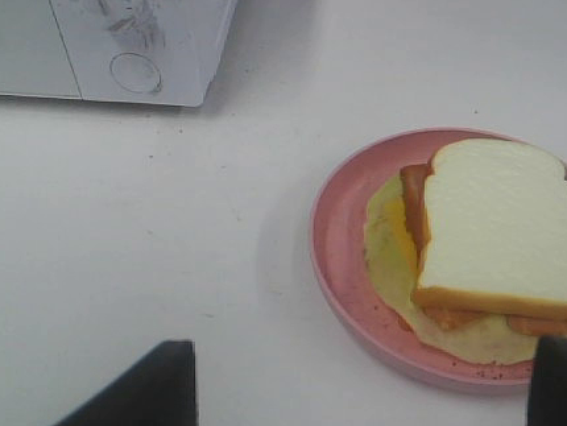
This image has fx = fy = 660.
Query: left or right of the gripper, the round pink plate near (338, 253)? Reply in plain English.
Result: I'm going with left.
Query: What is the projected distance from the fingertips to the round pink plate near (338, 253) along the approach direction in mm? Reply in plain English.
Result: 295 mm forward.
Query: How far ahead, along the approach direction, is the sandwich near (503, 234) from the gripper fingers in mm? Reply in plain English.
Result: I'd say 262 mm.
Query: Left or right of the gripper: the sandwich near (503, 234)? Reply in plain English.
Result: That's right.
